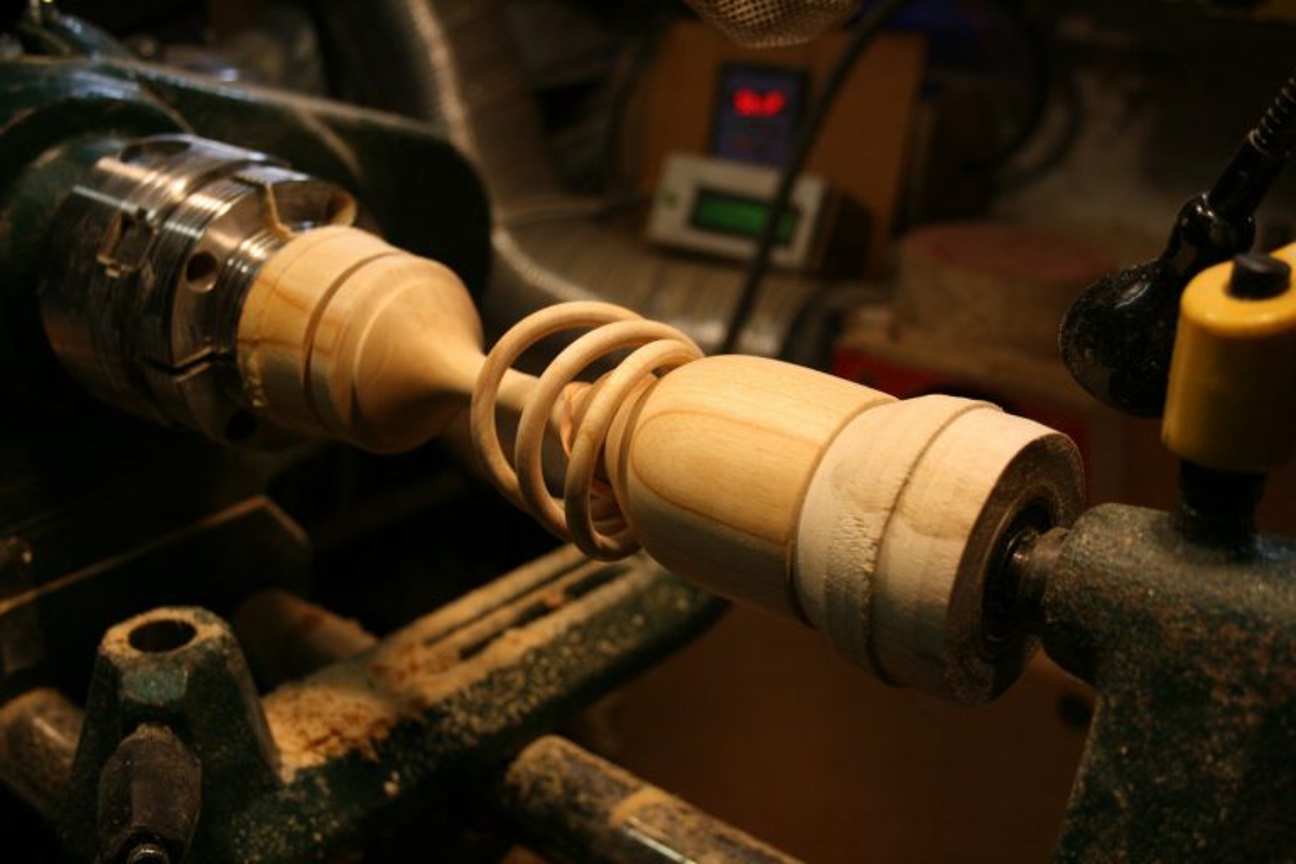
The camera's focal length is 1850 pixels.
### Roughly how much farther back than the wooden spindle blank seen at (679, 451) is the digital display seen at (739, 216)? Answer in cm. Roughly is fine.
46

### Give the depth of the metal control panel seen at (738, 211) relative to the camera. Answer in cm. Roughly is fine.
97

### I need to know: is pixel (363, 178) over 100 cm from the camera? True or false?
false

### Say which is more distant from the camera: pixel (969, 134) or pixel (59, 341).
pixel (969, 134)

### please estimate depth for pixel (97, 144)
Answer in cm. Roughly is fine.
60

